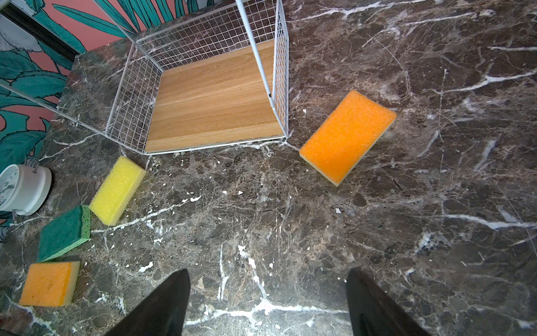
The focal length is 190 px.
- Would pulling the yellow sponge seen at [117, 190] to the right bring it closer to the centre of the photo?
= yes
- Held up as a printed transparency and seen from its reverse side, which side of the loose orange sponge seen at [347, 135] would the yellow sponge seen at [117, 190] be on, left or right?
= right
